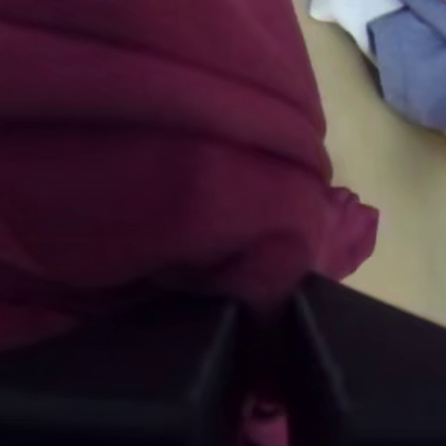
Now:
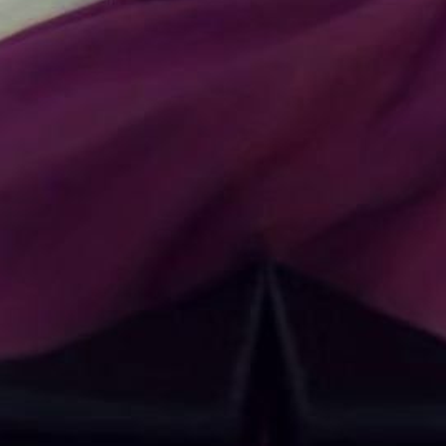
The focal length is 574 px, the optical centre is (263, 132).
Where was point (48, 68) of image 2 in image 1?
out of view
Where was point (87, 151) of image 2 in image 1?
out of view
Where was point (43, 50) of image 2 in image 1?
out of view
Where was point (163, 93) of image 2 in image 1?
out of view
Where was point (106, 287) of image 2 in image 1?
out of view
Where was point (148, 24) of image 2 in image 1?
out of view
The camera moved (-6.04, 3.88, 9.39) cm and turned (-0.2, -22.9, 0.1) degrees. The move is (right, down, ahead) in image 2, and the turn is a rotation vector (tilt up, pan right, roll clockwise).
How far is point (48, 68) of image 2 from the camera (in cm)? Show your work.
Same point in image 1: out of view, so can't triangulate
Depth ≈ 12.0 cm
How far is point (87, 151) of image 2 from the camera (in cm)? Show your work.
Same point in image 1: out of view, so can't triangulate
Depth ≈ 11.4 cm
